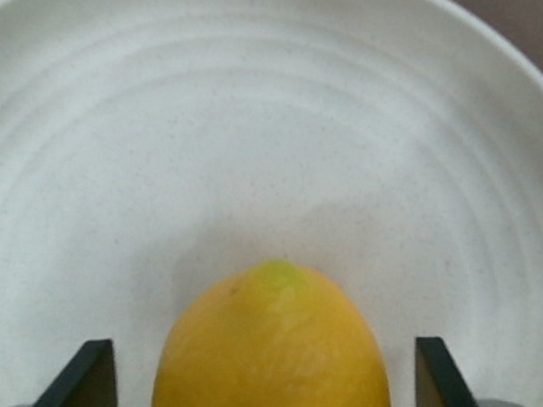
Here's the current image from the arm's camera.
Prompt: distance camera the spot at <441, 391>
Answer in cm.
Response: About 12.4 centimeters.

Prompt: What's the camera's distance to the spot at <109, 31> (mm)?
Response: About 145 millimeters from the camera.

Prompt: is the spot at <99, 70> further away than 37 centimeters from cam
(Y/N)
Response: N

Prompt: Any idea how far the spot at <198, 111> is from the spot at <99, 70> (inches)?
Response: Around 1.1 inches, point to point.

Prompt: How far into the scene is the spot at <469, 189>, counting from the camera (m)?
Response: 0.155 meters.

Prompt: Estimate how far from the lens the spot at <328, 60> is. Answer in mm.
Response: I'd say 148 millimeters.

